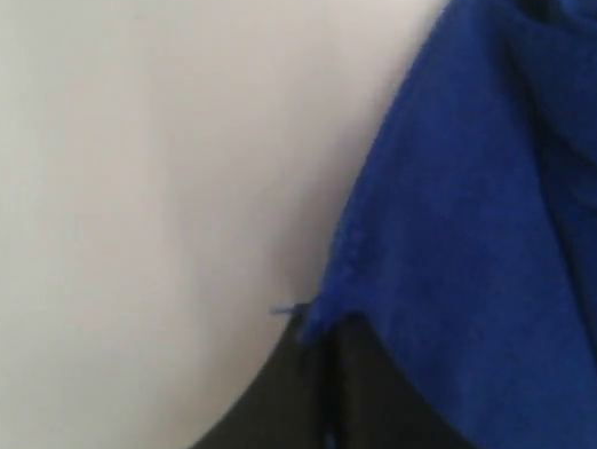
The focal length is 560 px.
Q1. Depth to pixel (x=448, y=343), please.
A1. around 15.4 cm

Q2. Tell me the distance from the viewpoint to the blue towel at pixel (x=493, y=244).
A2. around 16.0 cm

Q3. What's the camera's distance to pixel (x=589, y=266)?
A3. around 16.3 cm

